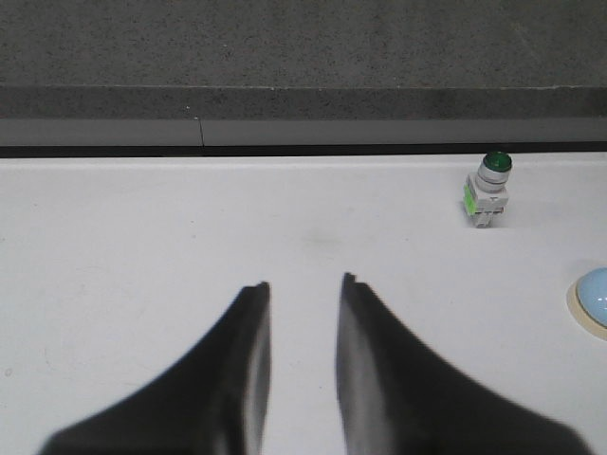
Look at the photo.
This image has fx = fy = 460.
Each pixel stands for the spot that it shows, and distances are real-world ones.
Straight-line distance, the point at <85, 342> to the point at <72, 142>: 24.5 cm.
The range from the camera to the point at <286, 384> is 36.6 cm.
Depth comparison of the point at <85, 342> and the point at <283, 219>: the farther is the point at <283, 219>.
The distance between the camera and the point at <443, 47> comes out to 52.6 cm.
